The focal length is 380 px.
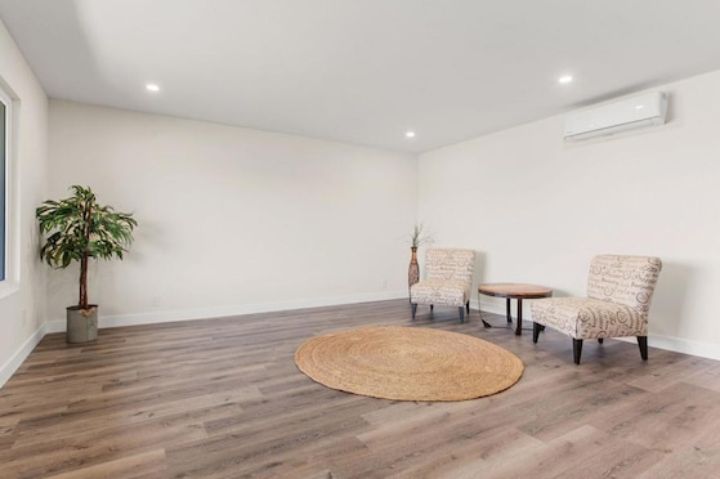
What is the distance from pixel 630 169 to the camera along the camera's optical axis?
3.97m

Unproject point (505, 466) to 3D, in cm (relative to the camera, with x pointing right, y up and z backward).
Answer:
(68, -107, -177)

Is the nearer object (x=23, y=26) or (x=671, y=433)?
(x=671, y=433)

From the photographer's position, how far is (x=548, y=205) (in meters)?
4.76

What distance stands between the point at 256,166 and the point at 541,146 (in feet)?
12.3

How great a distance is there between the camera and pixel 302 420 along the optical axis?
2230 millimetres

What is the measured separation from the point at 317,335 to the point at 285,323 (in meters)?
0.70

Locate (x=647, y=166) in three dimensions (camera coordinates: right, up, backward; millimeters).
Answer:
(2867, 724, -3850)

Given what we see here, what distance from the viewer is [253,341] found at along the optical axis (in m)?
3.86

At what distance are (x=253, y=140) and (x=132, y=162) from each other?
1.51m

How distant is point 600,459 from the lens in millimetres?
1838

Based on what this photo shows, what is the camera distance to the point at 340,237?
6.07m

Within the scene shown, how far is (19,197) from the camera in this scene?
317 cm

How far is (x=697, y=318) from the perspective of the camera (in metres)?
3.50

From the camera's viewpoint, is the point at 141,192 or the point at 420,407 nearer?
the point at 420,407

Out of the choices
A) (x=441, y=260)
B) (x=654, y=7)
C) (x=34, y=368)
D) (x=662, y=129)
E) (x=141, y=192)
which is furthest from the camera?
(x=441, y=260)

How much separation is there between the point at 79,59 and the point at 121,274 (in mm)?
2330

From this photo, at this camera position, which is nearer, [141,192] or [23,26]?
[23,26]

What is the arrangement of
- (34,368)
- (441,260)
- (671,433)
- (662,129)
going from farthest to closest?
1. (441,260)
2. (662,129)
3. (34,368)
4. (671,433)

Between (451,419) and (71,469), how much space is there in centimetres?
193

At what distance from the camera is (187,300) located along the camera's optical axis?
16.0 ft

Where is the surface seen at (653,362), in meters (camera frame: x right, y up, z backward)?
(2.54, -1.06, -3.29)

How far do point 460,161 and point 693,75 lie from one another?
290 cm
